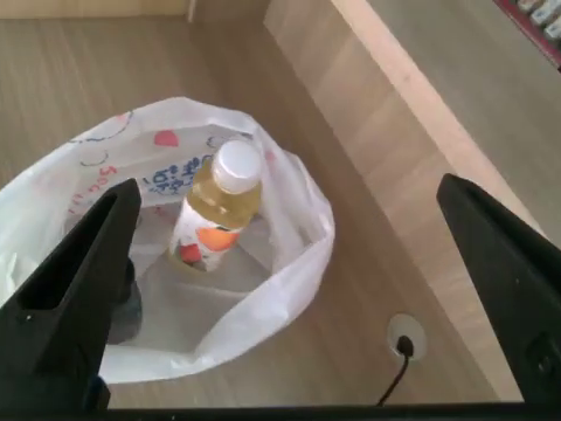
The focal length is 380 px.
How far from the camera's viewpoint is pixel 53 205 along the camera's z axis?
1.122 feet

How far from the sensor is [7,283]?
0.990ft

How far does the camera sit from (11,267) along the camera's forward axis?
1.011 ft

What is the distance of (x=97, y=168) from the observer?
14.08 inches

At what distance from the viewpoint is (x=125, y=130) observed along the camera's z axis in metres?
0.35

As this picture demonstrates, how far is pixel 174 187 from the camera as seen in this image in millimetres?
414
